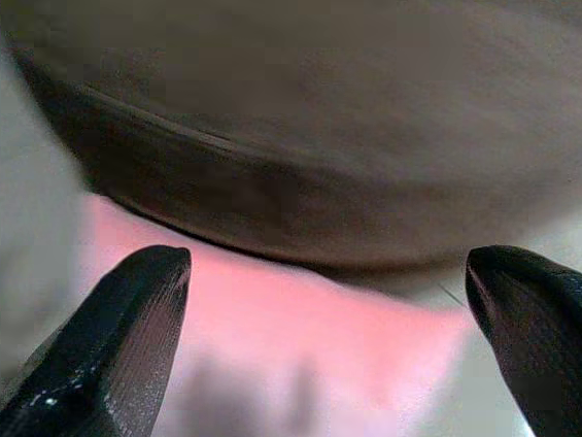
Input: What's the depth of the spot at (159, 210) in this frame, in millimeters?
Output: Approximately 364 mm.
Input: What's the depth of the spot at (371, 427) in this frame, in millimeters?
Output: Approximately 360 mm.
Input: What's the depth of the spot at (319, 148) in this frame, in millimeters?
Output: Approximately 271 mm.
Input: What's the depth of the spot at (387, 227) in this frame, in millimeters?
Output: Approximately 329 mm.
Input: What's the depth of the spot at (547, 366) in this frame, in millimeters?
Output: Approximately 73 mm.
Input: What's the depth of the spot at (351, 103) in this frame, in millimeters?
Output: Approximately 267 mm.
